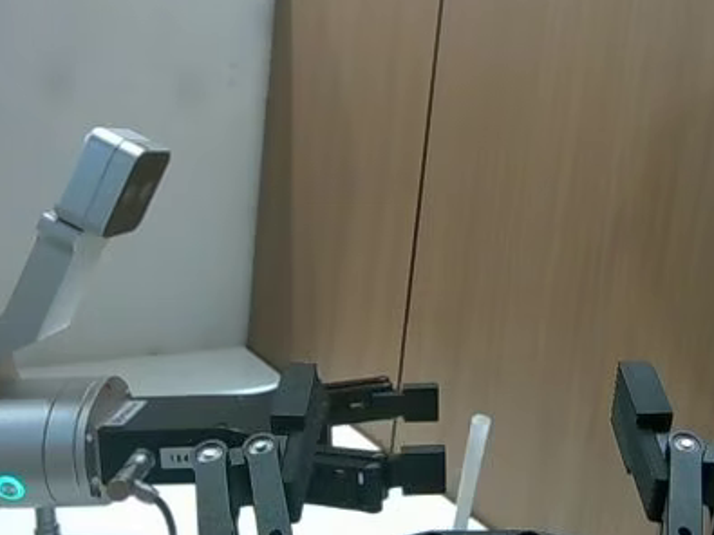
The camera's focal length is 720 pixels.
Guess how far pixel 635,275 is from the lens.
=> 496 millimeters
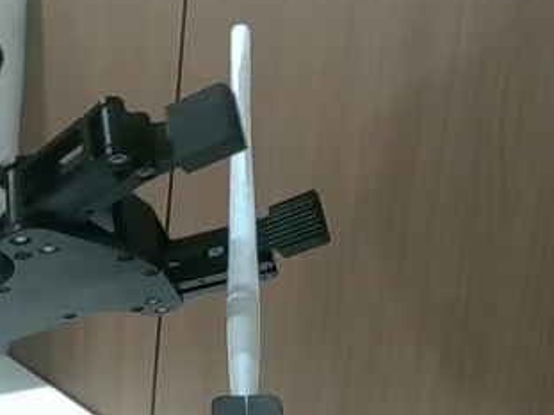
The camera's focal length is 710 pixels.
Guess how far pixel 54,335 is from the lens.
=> 886 millimeters
